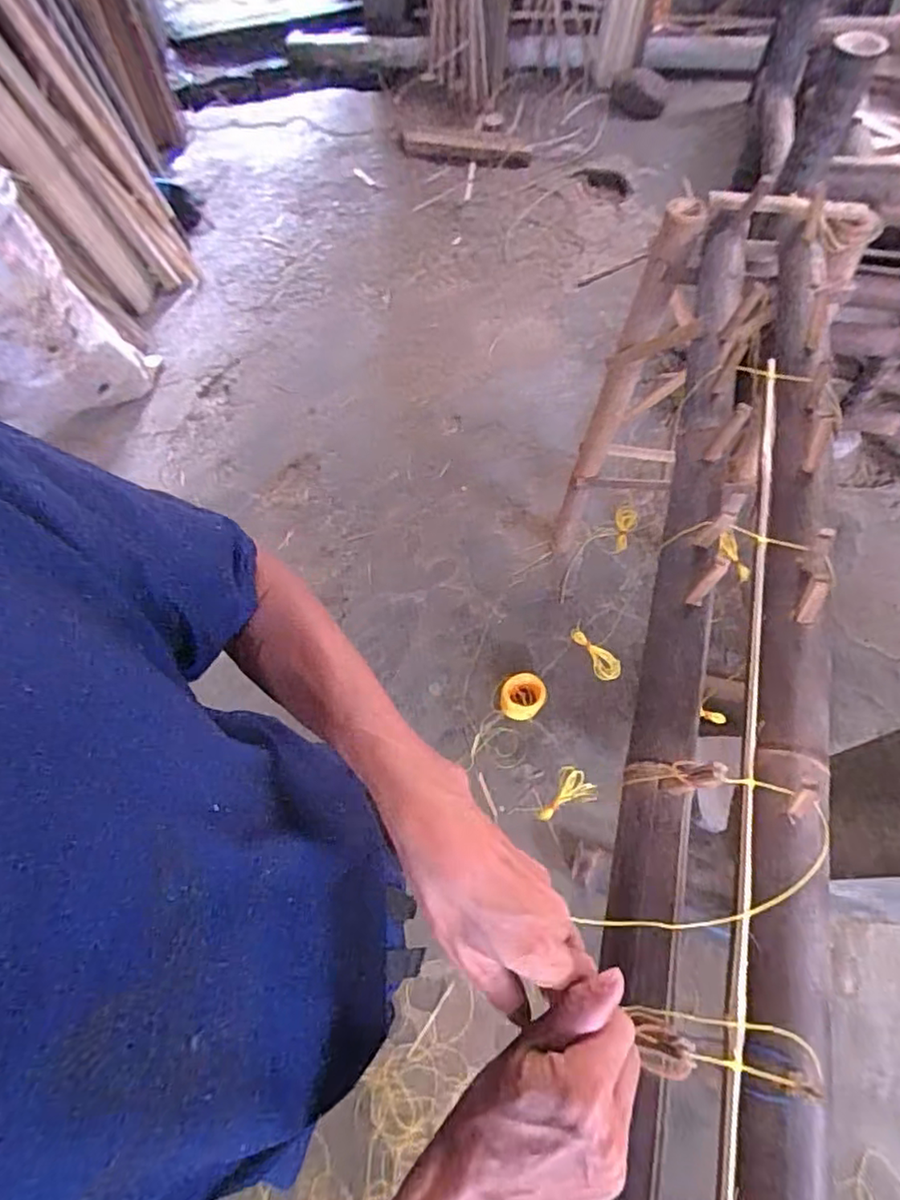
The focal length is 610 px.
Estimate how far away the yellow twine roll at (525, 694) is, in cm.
143.1
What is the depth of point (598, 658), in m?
0.941
